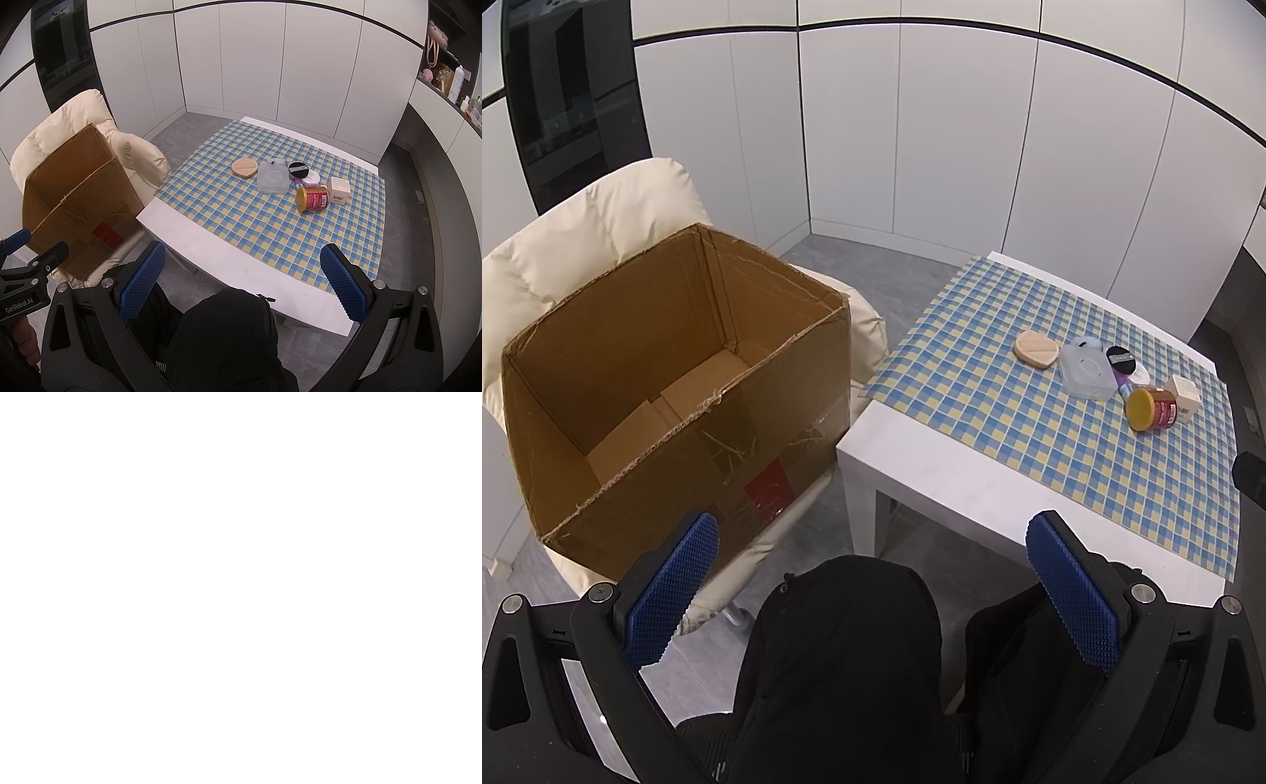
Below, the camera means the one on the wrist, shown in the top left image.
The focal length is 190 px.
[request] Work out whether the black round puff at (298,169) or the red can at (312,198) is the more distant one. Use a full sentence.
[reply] Between the black round puff at (298,169) and the red can at (312,198), the more distant from the lens is the black round puff.
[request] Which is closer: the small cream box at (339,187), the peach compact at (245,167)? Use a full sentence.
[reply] Between the small cream box at (339,187) and the peach compact at (245,167), the one that comes first in depth is the small cream box.
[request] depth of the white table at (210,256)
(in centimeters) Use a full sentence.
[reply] The range from the camera to the white table at (210,256) is 35.2cm.
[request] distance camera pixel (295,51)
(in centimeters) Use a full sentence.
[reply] The depth of pixel (295,51) is 91.1cm.
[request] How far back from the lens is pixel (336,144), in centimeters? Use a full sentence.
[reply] The estimated depth of pixel (336,144) from the camera is 127.9cm.
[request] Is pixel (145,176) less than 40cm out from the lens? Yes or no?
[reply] No.
